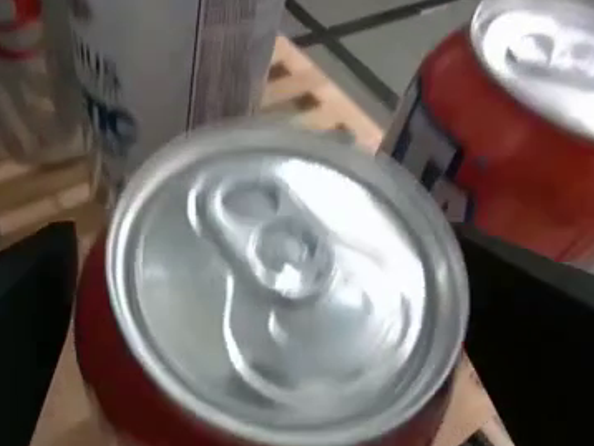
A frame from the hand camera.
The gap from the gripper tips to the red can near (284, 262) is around 3.4 centimeters.
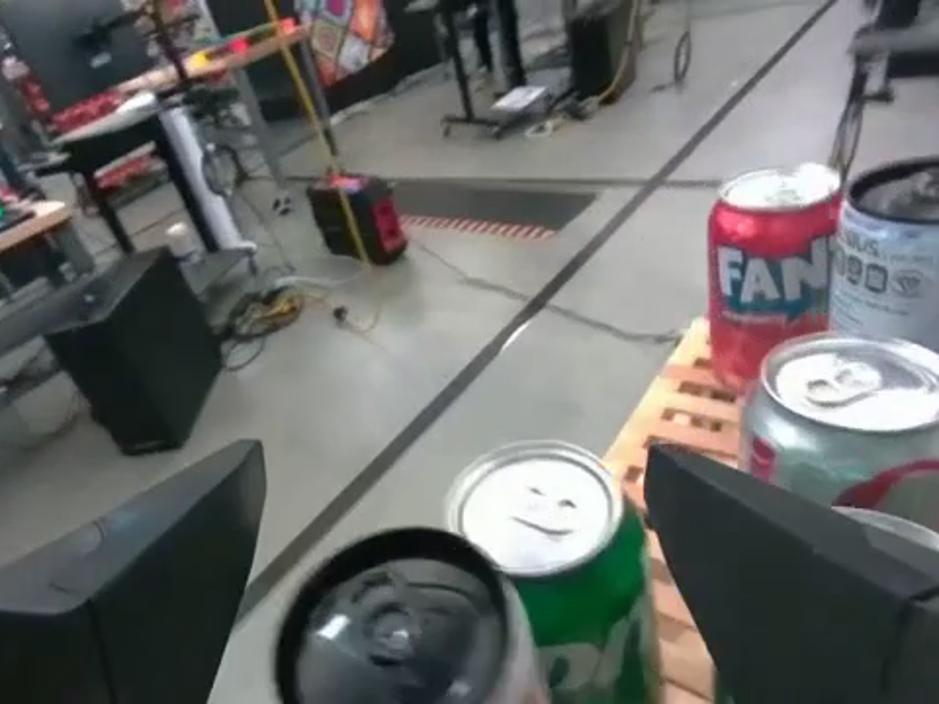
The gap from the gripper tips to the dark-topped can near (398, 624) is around 4.7 centimeters.
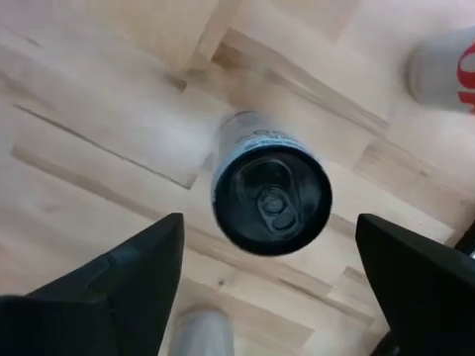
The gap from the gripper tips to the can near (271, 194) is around 3.9 centimeters.
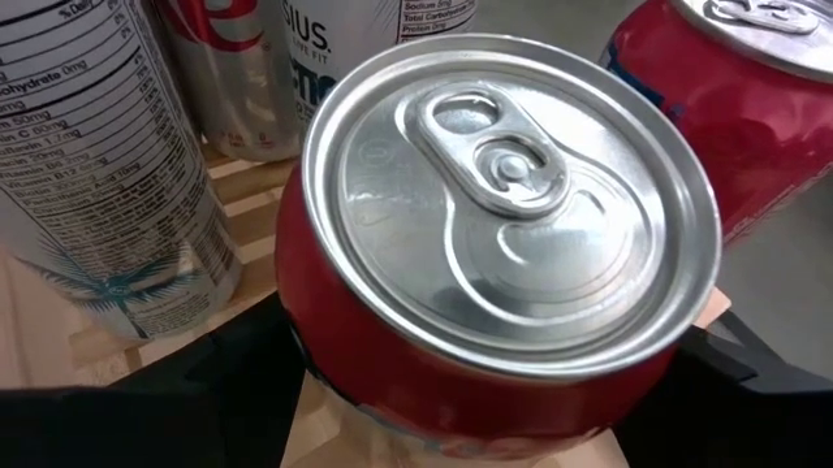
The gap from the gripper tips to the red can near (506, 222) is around 5.0 centimeters.
